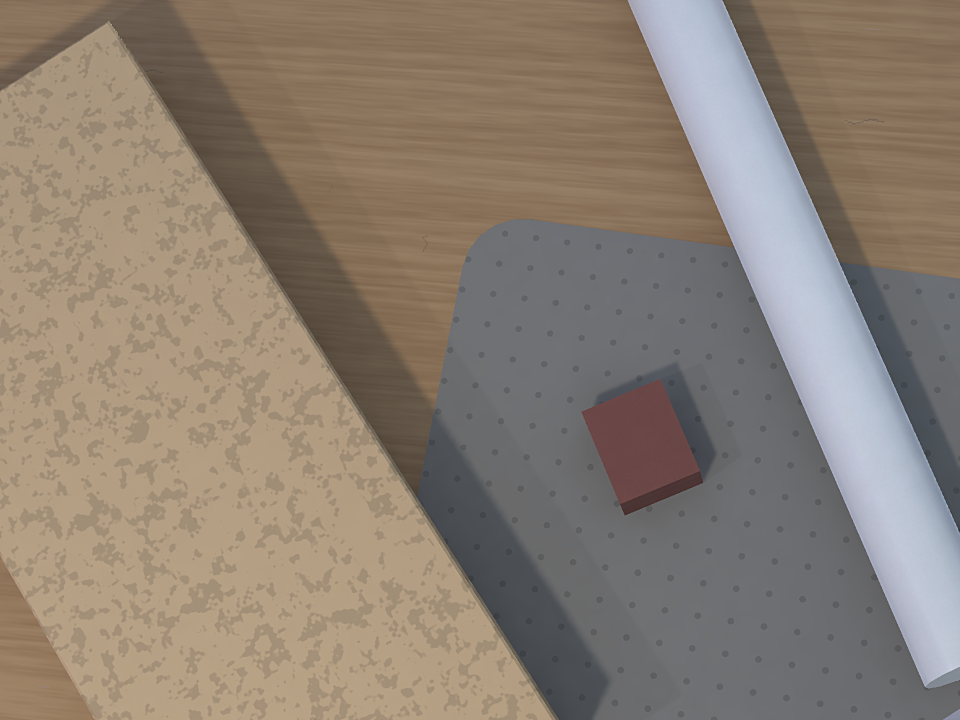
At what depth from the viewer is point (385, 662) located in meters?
0.713

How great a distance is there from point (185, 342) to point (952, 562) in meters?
0.216

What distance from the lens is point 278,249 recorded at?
0.793 metres

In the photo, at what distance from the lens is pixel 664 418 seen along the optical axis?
0.747 meters

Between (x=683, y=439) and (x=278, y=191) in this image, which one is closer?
(x=683, y=439)

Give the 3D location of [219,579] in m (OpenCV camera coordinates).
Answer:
(-0.070, 0.059, 0.725)

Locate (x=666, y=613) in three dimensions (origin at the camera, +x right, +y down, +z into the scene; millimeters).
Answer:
(51, 70, 748)

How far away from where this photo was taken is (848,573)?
29.28 inches

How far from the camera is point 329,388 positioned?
735 millimetres

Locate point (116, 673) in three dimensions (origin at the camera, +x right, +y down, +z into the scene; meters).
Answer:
(-0.097, 0.084, 0.722)

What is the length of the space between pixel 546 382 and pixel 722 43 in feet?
0.354

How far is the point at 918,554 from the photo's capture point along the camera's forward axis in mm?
717

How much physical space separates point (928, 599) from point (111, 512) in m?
0.220

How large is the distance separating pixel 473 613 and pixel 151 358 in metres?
0.115

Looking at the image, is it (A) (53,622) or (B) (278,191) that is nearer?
(A) (53,622)

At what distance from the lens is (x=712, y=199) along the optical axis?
2.553ft

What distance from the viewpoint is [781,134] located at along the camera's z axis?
0.764 m

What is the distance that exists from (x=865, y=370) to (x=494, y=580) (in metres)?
0.119

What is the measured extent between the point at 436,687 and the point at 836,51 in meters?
0.223

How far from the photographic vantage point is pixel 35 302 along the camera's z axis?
0.754 meters
